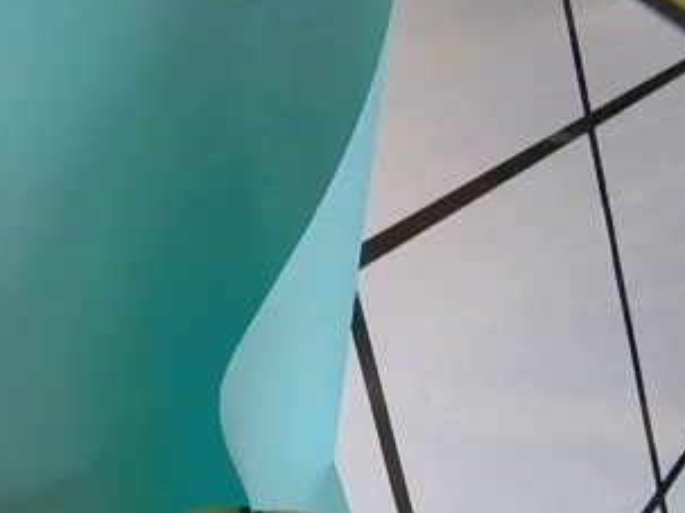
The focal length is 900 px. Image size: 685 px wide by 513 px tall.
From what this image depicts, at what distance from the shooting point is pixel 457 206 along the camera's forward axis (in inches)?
6.89

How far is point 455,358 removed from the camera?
6.79 inches

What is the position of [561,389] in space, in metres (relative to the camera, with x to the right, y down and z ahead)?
(0.048, 0.029, 0.205)

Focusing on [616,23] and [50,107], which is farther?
[616,23]

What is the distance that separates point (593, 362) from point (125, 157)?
0.146 meters

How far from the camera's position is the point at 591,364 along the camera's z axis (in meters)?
0.217

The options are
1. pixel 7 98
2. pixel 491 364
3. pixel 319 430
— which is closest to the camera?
pixel 7 98

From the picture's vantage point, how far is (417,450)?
16.2 cm

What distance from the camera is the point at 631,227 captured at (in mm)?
238

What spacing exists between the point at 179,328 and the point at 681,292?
0.635ft

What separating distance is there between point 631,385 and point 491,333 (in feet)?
0.226

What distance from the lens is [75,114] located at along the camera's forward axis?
0.101m

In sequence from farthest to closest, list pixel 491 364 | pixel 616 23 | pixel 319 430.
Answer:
1. pixel 616 23
2. pixel 491 364
3. pixel 319 430

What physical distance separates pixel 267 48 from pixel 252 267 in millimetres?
27

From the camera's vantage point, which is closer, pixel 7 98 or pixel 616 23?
pixel 7 98

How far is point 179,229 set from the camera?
4.18 inches

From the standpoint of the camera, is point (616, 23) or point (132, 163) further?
point (616, 23)

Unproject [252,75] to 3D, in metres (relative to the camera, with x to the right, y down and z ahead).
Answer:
(-0.011, -0.022, 0.110)

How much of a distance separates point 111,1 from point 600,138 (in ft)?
0.497

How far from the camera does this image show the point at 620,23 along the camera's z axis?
23.7 cm

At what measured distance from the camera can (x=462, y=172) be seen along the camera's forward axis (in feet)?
0.578

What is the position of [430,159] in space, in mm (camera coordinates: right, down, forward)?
(16, -18, 168)

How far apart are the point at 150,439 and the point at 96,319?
16mm
